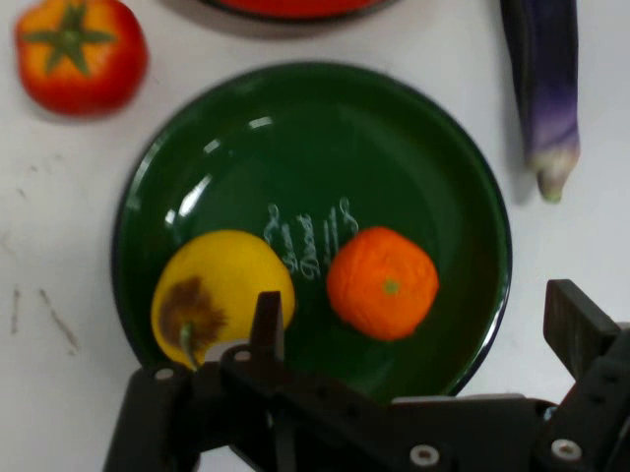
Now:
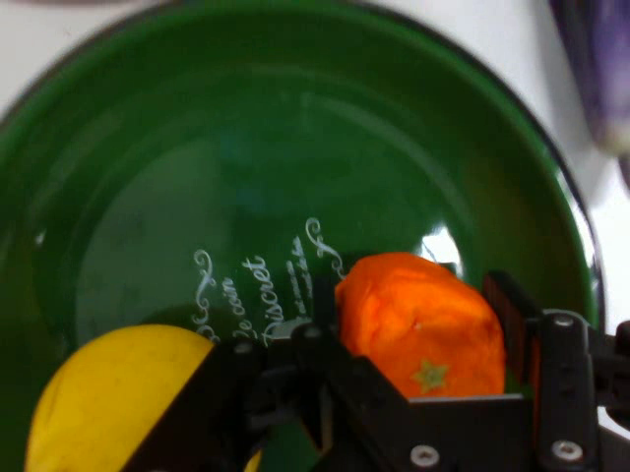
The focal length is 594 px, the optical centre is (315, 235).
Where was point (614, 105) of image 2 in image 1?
[538, 142]
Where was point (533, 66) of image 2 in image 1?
[497, 116]
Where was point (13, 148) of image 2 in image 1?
[189, 106]
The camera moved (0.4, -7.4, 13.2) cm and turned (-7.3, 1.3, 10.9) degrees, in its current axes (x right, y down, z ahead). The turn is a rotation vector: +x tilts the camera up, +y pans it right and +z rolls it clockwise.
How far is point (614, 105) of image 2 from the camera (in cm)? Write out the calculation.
Match in image 1: (538, 142)
Lens distortion: small
With the camera's turn undone = (538, 142) rotated by (7.3, -1.3, -10.9) degrees = (501, 23)
Shift in x = 501 - 614 = -113 px
Pixels from centre = 501 - 315 = 186 px
Depth = (focal length · move right - pixels from centre · move ahead) / shift = (594 · 0.4 - 186 · 13.2) / (-113) = (237.6 - 2455.2) / (-113) = -2217.6 / (-113) = 19.6 cm
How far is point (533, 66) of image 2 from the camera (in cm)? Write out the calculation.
Match in image 1: (497, 116)
Lens distortion: small
With the camera's turn undone = (497, 116) rotated by (7.3, -1.3, -10.9) degrees = (455, 4)
Shift in x = 455 - 533 = -78 px
Pixels from centre = 455 - 315 = 140 px
Depth = (focal length · move right - pixels from centre · move ahead) / shift = (594 · 0.4 - 140 · 13.2) / (-78) = (237.6 - 1848) / (-78) = -1610.4 / (-78) = 20.6 cm
